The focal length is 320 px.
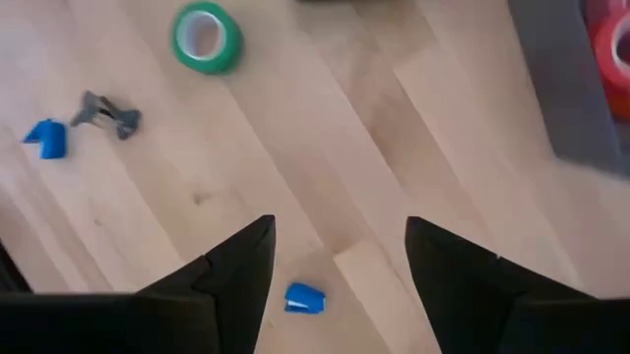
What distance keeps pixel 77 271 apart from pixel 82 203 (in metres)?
0.081

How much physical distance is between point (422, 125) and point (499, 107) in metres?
0.068

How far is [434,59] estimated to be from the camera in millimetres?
287

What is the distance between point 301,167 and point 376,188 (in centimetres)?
7.5

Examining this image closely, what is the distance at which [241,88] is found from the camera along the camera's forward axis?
313 millimetres

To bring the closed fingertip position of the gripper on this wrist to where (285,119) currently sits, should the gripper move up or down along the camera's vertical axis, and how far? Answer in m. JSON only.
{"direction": "up", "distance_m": 0.073}

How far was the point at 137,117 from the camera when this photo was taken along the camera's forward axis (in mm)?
328

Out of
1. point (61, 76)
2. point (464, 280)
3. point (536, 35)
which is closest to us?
point (464, 280)

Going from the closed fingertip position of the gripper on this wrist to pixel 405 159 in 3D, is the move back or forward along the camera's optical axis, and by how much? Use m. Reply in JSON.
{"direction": "forward", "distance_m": 0.191}

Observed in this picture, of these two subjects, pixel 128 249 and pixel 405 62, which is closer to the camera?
pixel 405 62

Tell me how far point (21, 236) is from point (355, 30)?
0.432 m

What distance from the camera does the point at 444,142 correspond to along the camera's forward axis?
0.963 ft

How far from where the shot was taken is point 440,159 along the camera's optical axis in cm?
29.5

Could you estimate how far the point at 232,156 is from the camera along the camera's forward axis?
1.055 feet

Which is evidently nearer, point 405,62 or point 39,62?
point 405,62

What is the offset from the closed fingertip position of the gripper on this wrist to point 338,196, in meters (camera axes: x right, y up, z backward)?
(0.013, -0.002, -0.202)

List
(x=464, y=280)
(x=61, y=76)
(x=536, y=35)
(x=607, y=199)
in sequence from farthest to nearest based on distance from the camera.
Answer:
(x=61, y=76), (x=607, y=199), (x=536, y=35), (x=464, y=280)

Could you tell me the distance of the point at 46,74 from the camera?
1.112 feet

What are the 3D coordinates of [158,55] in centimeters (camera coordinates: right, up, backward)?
(-15.6, 12.1, -32.1)

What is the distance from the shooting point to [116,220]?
1.135ft

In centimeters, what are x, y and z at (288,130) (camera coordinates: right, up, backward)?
(-2.4, 4.4, -31.1)

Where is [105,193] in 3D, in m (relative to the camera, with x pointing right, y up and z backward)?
(-0.226, -0.019, -0.344)

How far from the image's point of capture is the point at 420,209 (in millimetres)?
302

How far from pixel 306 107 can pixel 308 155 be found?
46 millimetres

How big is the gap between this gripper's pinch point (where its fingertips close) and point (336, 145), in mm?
204

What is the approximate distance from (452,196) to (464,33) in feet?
0.479

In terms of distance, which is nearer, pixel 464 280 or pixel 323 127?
pixel 464 280
